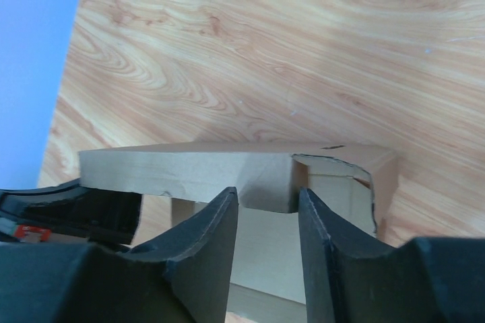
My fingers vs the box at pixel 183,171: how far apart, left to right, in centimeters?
left 4.6

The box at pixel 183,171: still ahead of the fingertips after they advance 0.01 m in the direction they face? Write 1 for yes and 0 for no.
1

